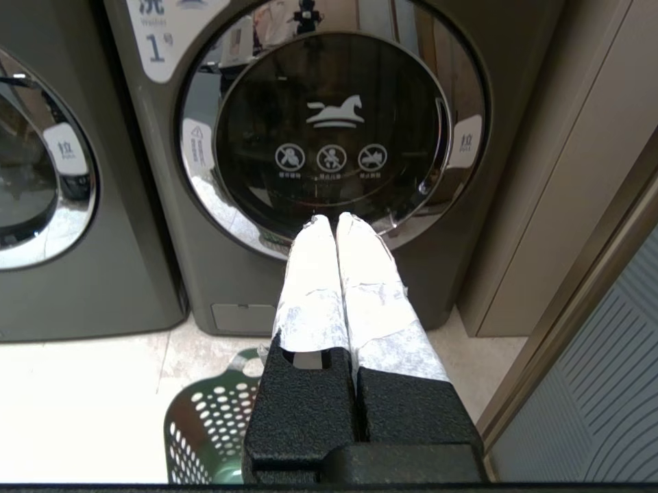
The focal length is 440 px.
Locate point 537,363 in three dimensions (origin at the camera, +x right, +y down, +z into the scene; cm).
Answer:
(29.0, 16.4, 64.5)

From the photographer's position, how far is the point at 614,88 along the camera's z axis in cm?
74.3

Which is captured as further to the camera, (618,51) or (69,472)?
(69,472)

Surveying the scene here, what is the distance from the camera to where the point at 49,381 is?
107.0 cm

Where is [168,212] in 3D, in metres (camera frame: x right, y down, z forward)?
(-0.329, -0.069, 0.899)

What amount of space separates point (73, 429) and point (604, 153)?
48.77 inches

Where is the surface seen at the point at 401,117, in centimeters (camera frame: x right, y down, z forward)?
(12.3, -22.0, 77.8)

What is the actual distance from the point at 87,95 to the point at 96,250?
0.357 m

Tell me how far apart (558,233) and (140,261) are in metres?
0.906

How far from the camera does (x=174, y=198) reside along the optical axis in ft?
2.814

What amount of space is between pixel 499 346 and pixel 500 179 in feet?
1.590

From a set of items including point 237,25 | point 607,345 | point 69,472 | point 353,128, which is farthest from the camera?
point 69,472

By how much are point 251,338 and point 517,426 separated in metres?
0.675

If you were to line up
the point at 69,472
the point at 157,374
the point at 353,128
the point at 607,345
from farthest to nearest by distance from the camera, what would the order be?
the point at 157,374 > the point at 69,472 > the point at 353,128 > the point at 607,345

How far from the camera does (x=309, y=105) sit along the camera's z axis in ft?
2.446

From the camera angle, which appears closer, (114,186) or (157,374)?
(114,186)

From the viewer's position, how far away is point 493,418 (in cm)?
79.2

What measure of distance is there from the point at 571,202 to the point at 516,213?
0.330 ft

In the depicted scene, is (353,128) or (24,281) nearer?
(353,128)

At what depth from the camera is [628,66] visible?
2.356 feet

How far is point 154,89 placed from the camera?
0.695 metres

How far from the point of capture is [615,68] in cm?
71.8

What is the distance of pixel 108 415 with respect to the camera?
1.018m
